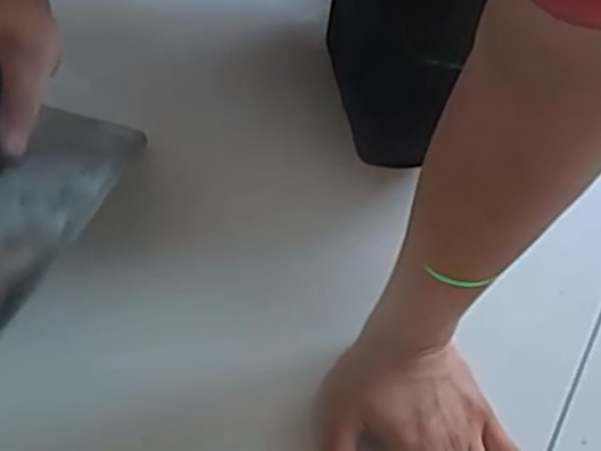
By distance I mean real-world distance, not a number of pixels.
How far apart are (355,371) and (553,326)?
181mm

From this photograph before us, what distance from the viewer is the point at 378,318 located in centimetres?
50.4

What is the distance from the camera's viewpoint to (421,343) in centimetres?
49.9

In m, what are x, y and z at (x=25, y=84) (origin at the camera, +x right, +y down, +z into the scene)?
(-0.143, -0.073, 0.380)

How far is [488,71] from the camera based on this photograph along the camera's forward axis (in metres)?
0.372

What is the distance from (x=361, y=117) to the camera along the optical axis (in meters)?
0.599

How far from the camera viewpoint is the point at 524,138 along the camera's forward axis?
1.189 feet

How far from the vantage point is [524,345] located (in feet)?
1.946

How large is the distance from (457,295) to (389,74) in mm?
176

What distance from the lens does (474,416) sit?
51.9 centimetres

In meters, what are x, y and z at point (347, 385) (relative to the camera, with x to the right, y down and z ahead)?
(0.029, 0.104, 0.502)

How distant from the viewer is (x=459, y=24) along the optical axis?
542mm

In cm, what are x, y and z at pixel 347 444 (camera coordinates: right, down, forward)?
(2.8, 13.9, 49.0)

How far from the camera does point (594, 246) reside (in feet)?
2.115
